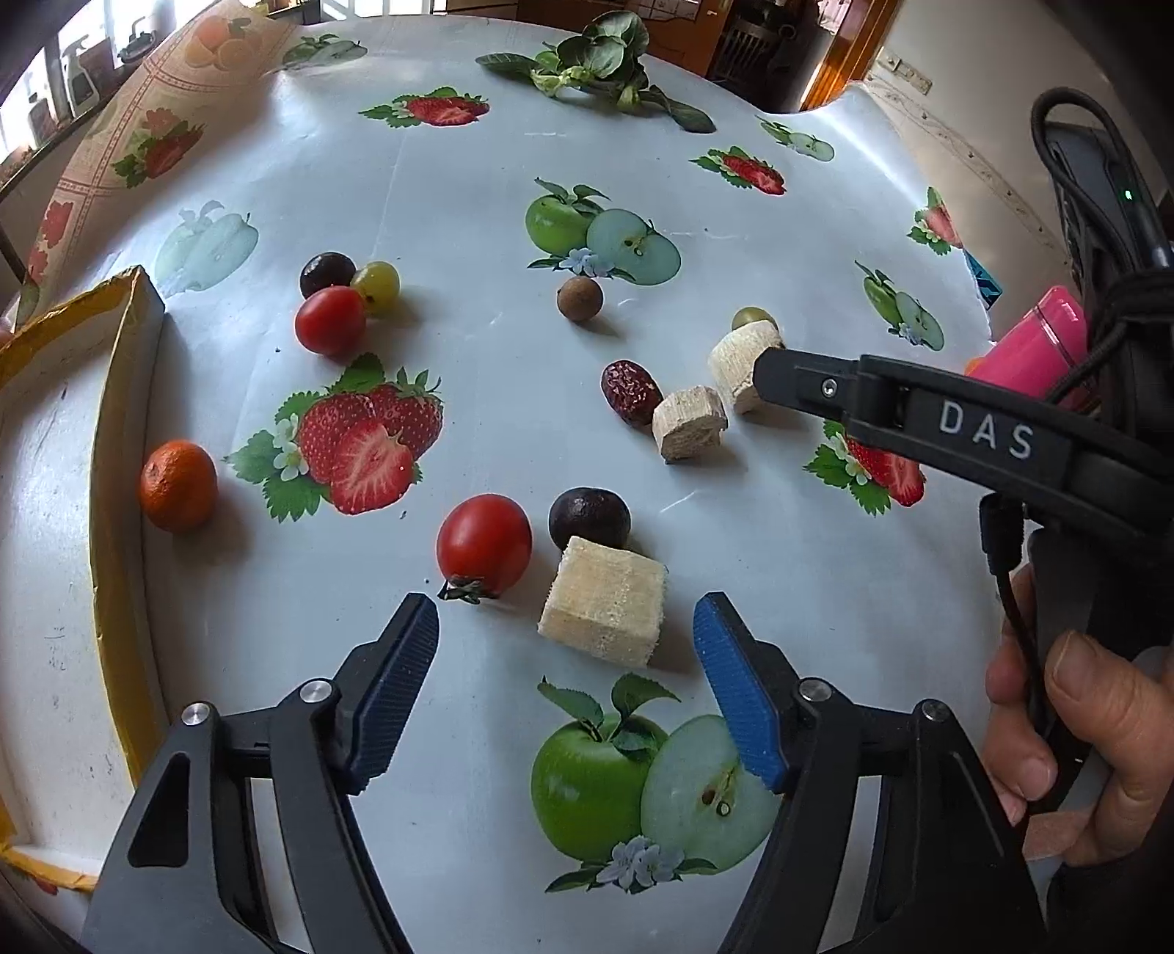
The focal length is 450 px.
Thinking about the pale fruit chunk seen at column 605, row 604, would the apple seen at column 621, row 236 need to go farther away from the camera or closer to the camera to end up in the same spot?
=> closer
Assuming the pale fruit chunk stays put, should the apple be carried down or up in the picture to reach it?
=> down
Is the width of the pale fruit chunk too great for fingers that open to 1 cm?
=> Yep.
